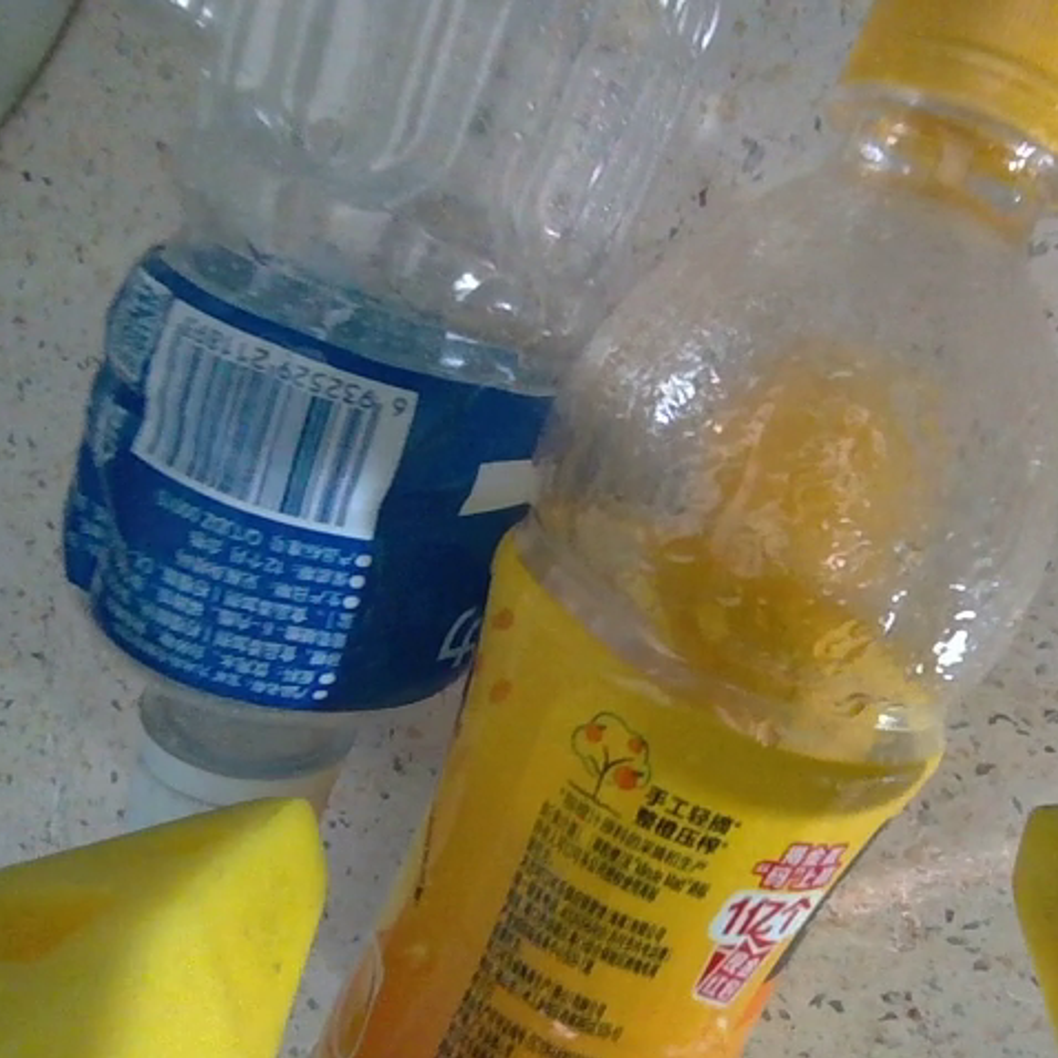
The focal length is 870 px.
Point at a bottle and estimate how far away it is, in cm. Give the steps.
Pixel: (341, 415)
Endpoints: (107, 339), (537, 436)
Span in pixels = √((537 - 107)² + (436 - 339)²) = 441 px
True span ≈ 5.1 cm
Depth = focal length · true span / span in pixels = 870 · 5.1 / 441 = 10.1 cm
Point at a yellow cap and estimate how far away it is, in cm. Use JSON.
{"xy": [1041, 67], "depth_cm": 8.6}
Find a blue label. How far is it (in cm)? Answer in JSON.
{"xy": [288, 510], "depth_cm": 9.7}
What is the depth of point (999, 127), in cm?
8.8
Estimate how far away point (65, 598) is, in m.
0.191
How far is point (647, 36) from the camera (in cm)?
14.0
